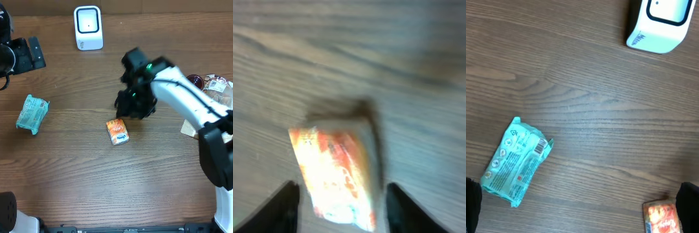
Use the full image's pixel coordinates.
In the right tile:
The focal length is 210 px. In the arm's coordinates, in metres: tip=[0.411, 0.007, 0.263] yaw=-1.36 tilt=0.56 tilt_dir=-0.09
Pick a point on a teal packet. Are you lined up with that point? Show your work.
Teal packet: at (514, 162)
Where the gripper would land: (547, 149)
Gap right in the picture ≈ -0.051 m
Gap up in the picture ≈ -0.022 m
Picture right, in the arm's axes = (cos(yaw), sin(yaw)) = (cos(-1.36), sin(-1.36)) = (0.209, -0.978)
Picture up, in the arm's axes = (-sin(yaw), cos(yaw)) = (0.978, 0.209)
Move = gap right × picture right + gap up × picture up = -0.051 × (0.209, -0.978) + (-0.022) × (0.978, 0.209) = (-0.032, 0.045) m
New position = tip + move = (0.411, 0.007) + (-0.032, 0.045) = (0.379, 0.052) m
Length of the move = √((-0.032)² + 0.045²) = 0.055 m
Lined up (within 0.02 m)? 0.055 ≥ 0.02, so no
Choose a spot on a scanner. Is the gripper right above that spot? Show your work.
Scanner: at (660, 22)
Where the gripper would land: (547, 149)
Gap right in the picture ≈ 0.171 m
Gap up in the picture ≈ 0.202 m
Picture right, in the arm's axes = (cos(yaw), sin(yaw)) = (cos(-1.36), sin(-1.36)) = (0.209, -0.978)
Picture up, in the arm's axes = (-sin(yaw), cos(yaw)) = (0.978, 0.209)
Move = gap right × picture right + gap up × picture up = 0.171 × (0.209, -0.978) + 0.202 × (0.978, 0.209) = (0.233, -0.125) m
New position = tip + move = (0.411, 0.007) + (0.233, -0.125) = (0.644, -0.118) m
Length of the move = √(0.233² + (-0.125)²) = 0.264 m
Lined up (within 0.02 m)? 0.264 ≥ 0.02, so no
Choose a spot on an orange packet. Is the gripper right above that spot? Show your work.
Orange packet: at (663, 217)
Where the gripper would land: (547, 149)
Gap right in the picture ≈ 0.204 m
Gap up in the picture ≈ -0.120 m
Picture right, in the arm's axes = (cos(yaw), sin(yaw)) = (cos(-1.36), sin(-1.36)) = (0.209, -0.978)
Picture up, in the arm's axes = (-sin(yaw), cos(yaw)) = (0.978, 0.209)
Move = gap right × picture right + gap up × picture up = 0.204 × (0.209, -0.978) + (-0.120) × (0.978, 0.209) = (-0.075, -0.225) m
New position = tip + move = (0.411, 0.007) + (-0.075, -0.225) = (0.336, -0.218) m
Length of the move = √((-0.075)² + (-0.225)²) = 0.237 m
Lined up (within 0.02 m)? 0.237 ≥ 0.02, so no
